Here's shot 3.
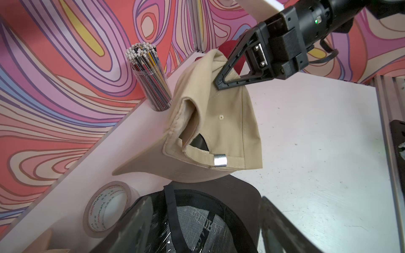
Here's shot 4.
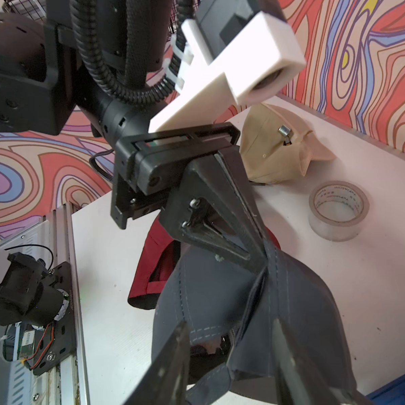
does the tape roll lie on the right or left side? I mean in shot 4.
Right
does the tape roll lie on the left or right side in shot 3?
Left
